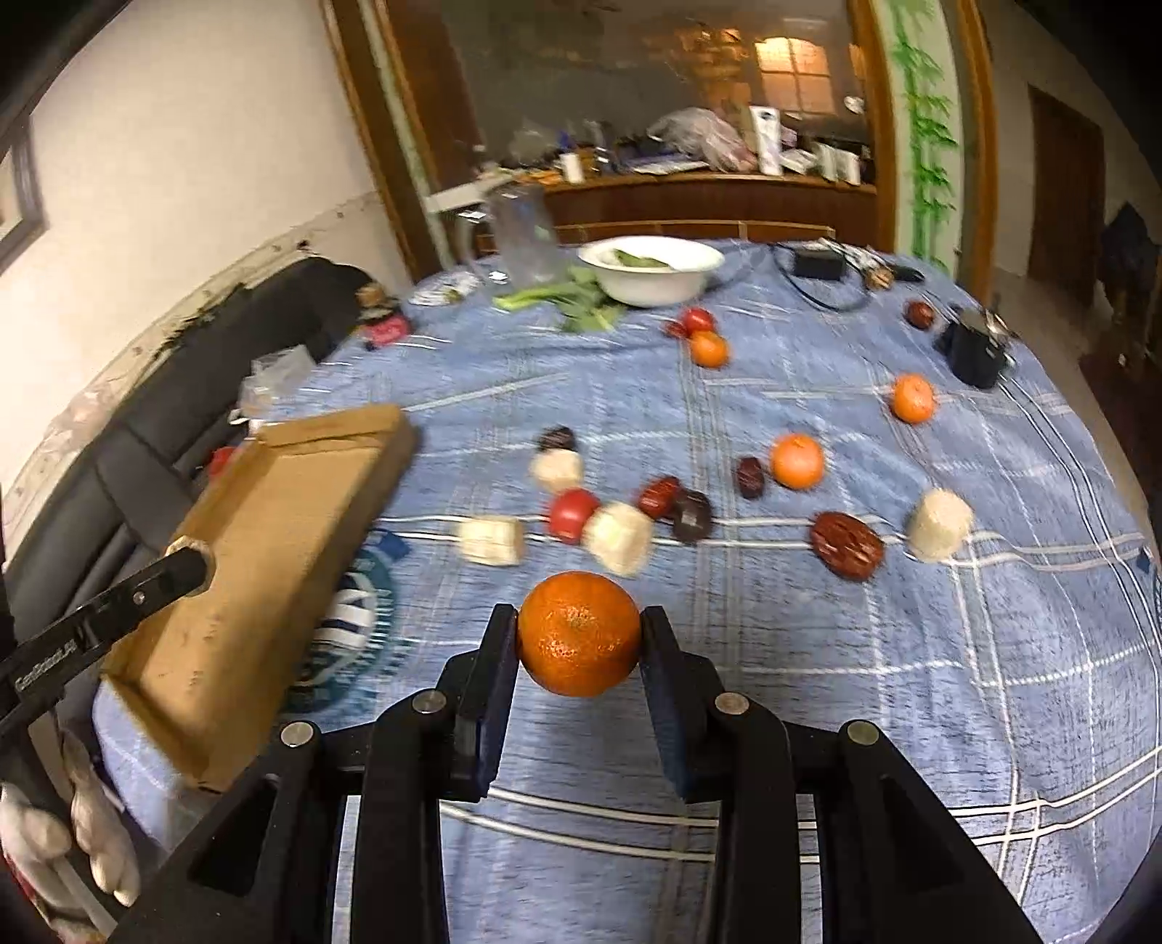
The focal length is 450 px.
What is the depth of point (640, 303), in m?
0.43
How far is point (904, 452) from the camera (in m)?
0.24
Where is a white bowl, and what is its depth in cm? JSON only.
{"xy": [643, 296], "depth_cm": 41.6}
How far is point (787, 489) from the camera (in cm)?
24.2
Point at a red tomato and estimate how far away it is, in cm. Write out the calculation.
Position in the image: (574, 506)
Opposite edges: (557, 537), (583, 490)
Size in pixels = √((583 - 557)² + (537 - 490)²) = 54 px
True size ≈ 2.9 cm
Distance from the camera = focal length · true size / size in pixels = 450 · 2.9 / 54 = 24.2 cm
